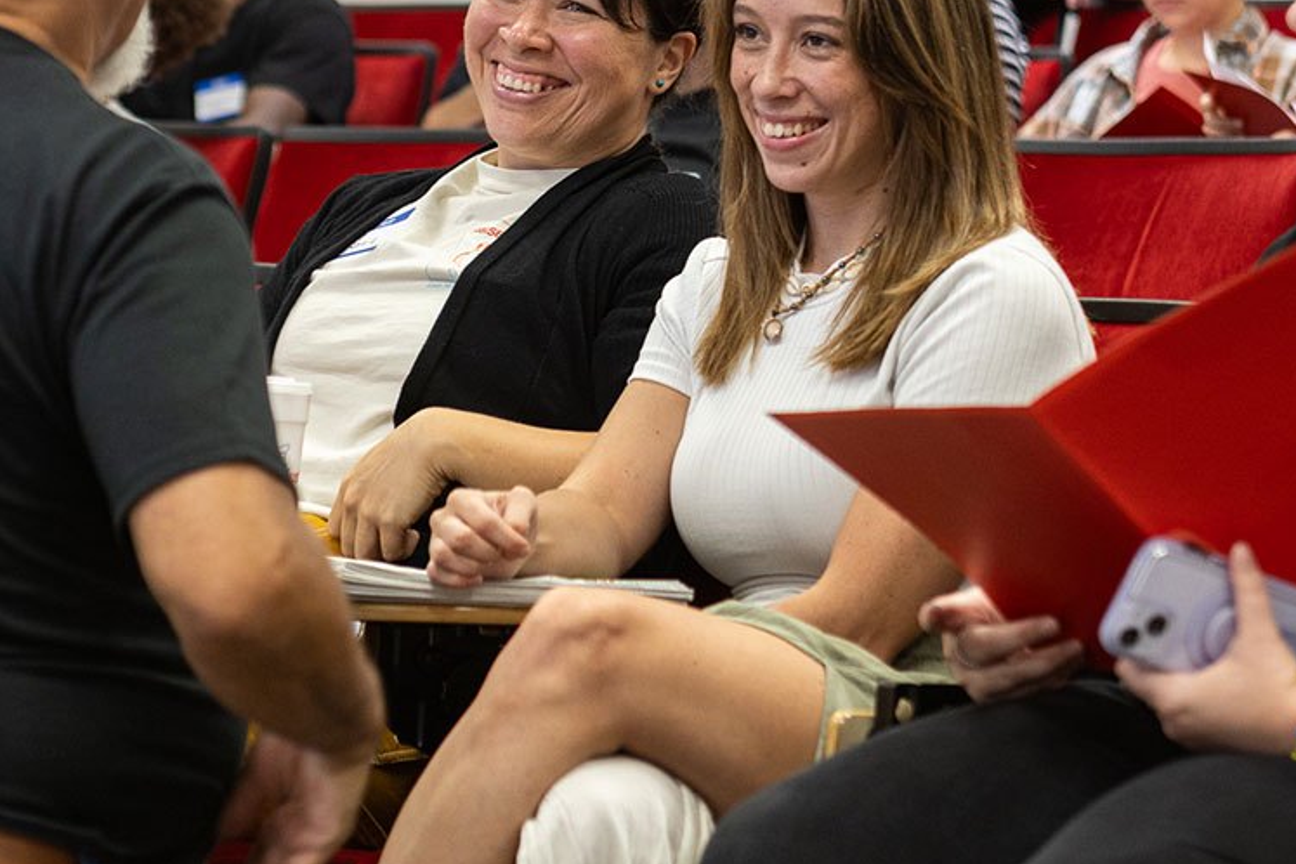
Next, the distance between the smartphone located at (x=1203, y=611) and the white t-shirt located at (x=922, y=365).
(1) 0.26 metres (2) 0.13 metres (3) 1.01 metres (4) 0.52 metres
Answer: 4
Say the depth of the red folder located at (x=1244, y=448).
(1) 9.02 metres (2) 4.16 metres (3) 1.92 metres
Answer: 3
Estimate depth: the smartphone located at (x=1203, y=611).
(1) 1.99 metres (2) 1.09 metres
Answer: 1
